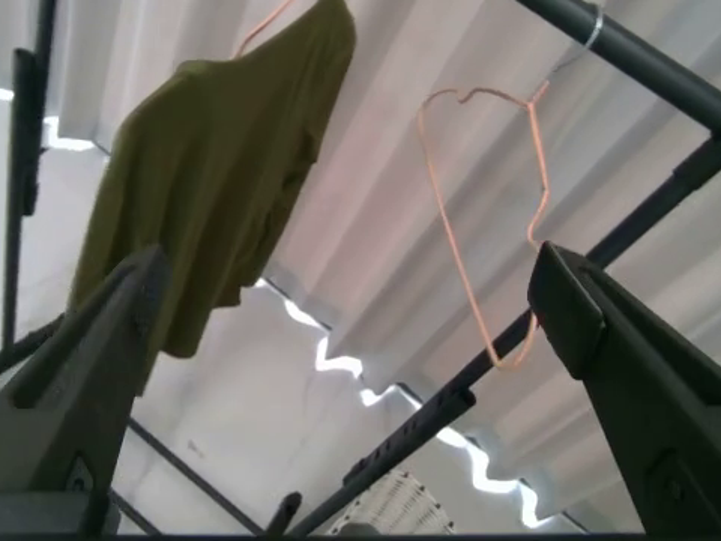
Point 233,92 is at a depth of 50 centimeters.
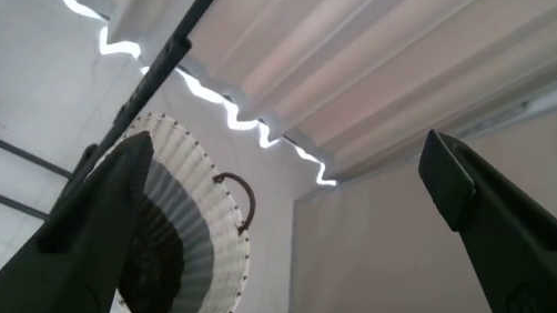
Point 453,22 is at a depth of 117 centimeters.
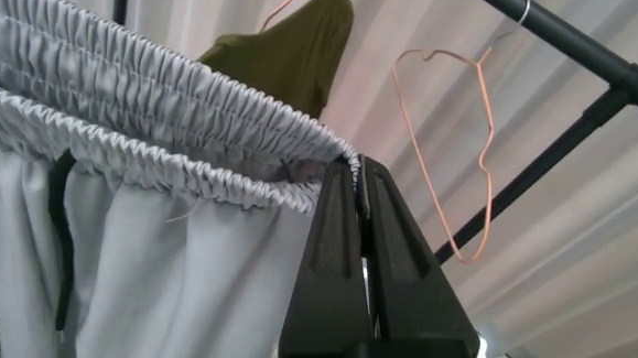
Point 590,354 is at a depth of 126 centimeters.
